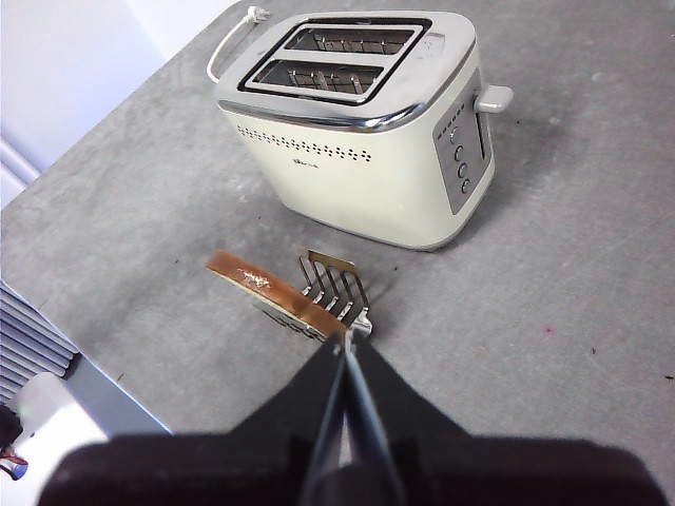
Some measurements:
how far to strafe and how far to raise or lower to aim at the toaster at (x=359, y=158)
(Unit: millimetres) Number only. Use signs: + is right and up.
(11, 1)
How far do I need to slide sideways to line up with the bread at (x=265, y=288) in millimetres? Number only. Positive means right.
-60
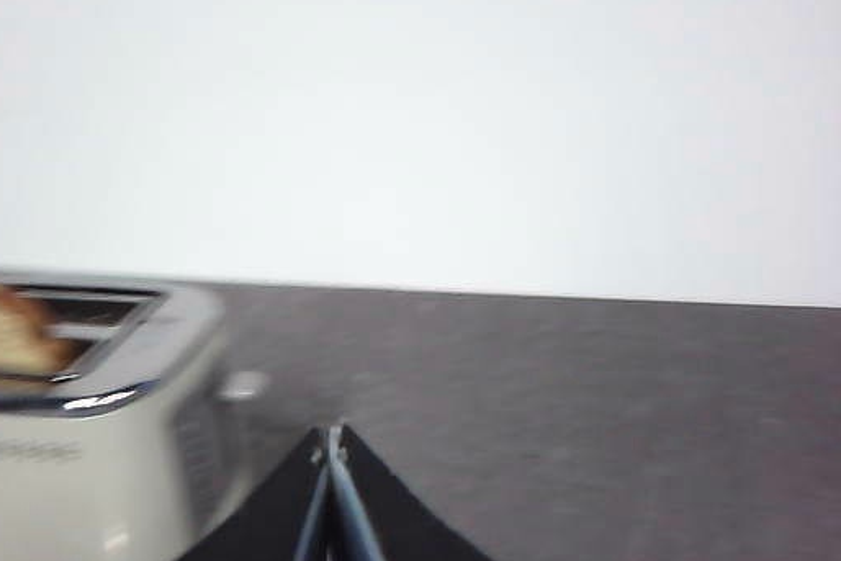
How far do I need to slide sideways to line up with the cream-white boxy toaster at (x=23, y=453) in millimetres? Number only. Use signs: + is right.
-180
